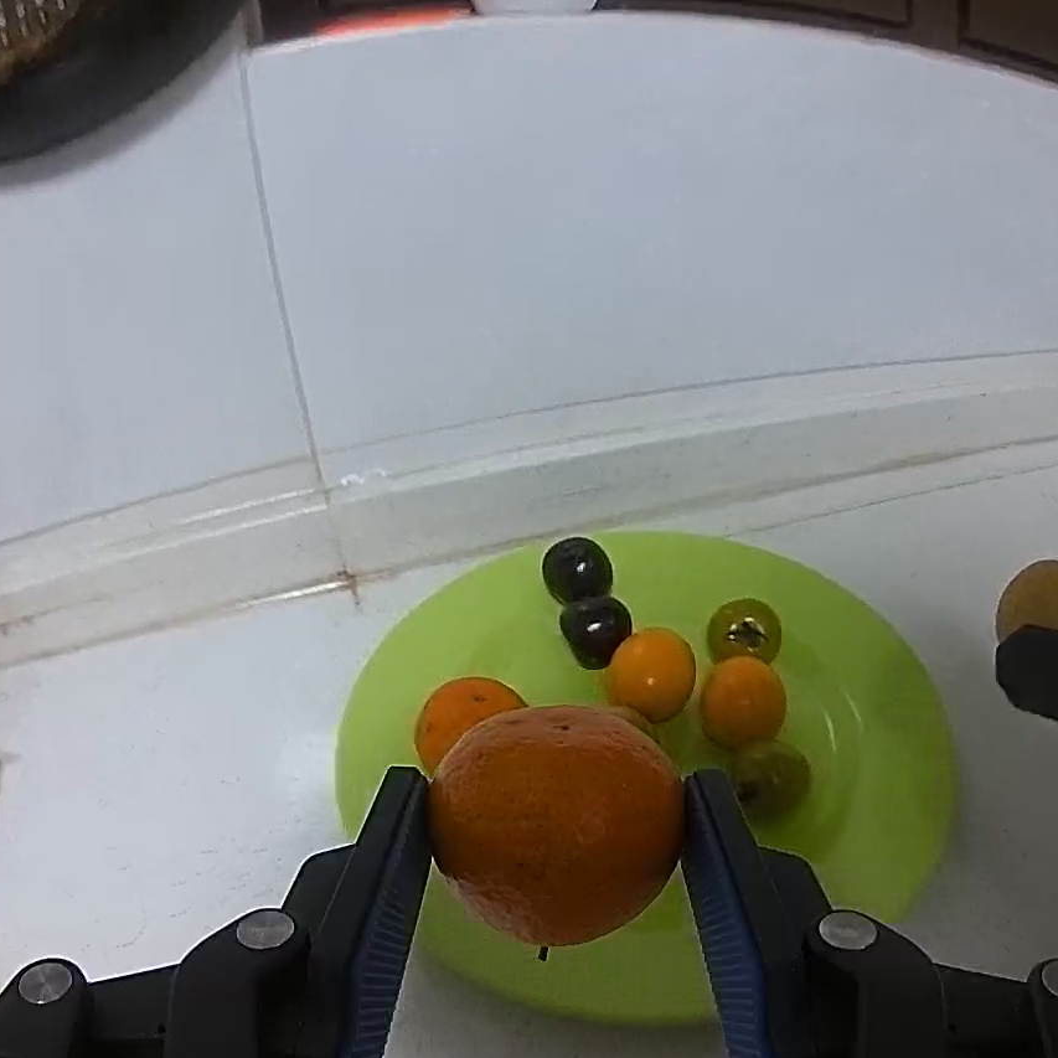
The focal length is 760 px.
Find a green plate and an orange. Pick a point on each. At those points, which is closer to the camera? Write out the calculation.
Green plate: at (870, 728), depth ~ 25.6 cm
Orange: at (552, 813), depth ~ 9.8 cm
Comparison: 9.8 < 25.6
Closer: orange
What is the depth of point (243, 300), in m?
0.277
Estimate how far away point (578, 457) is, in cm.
35.6
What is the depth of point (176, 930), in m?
0.216
